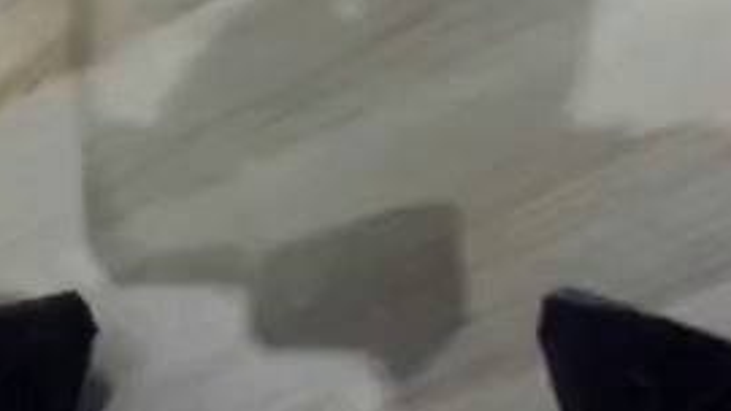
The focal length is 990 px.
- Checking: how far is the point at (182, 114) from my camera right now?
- 0.281 meters from the camera.
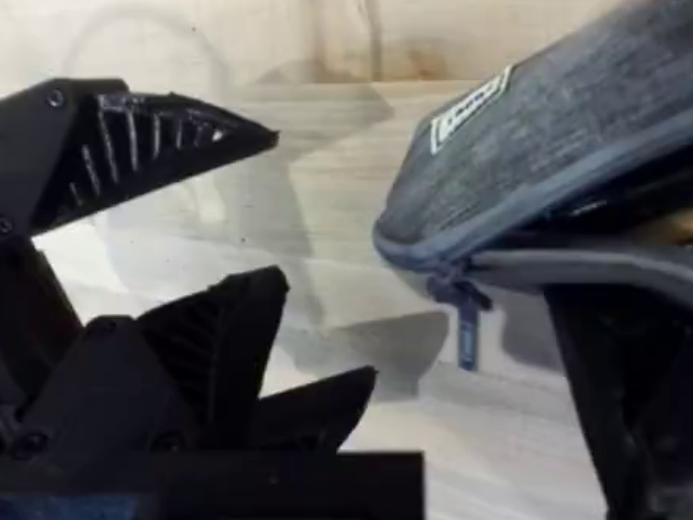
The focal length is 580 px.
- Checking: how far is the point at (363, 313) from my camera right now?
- 0.309 meters from the camera.
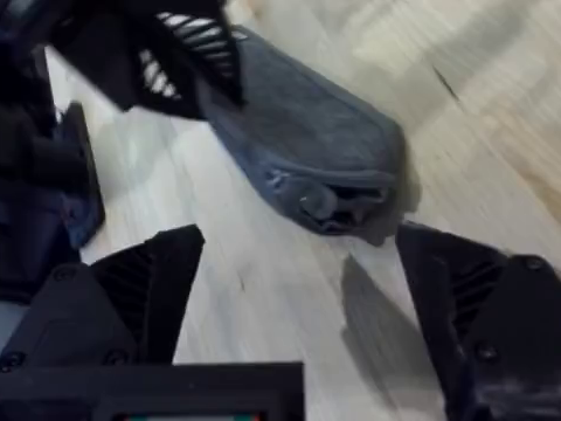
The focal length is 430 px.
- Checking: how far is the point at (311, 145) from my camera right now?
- 0.232 meters from the camera.
